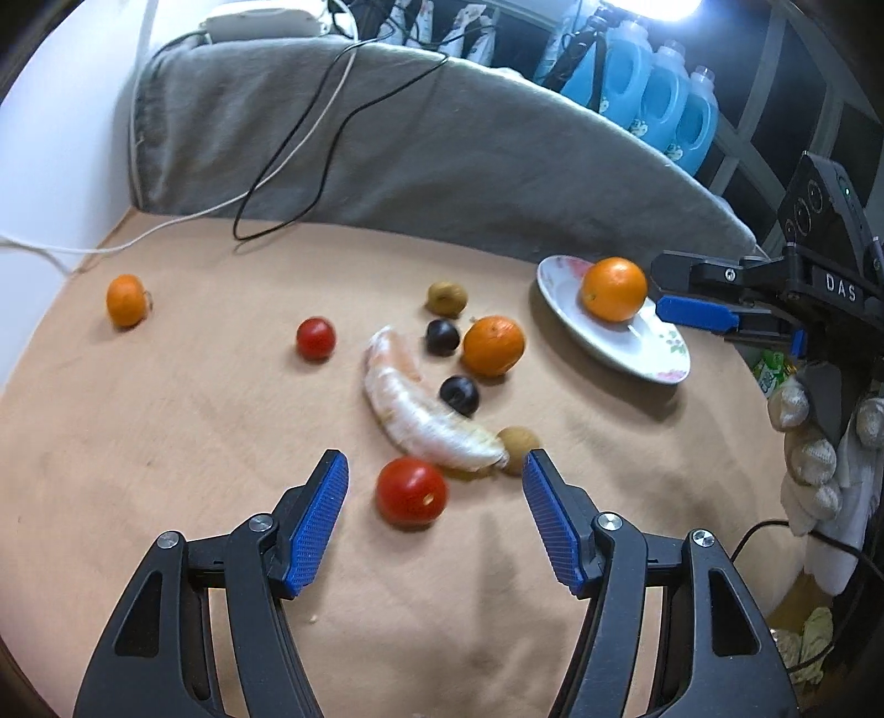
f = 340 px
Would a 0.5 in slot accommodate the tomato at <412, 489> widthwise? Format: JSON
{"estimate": false}
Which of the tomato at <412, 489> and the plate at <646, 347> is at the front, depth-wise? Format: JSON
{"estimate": "tomato"}
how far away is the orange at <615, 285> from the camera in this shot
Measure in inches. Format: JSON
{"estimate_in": 11.0}
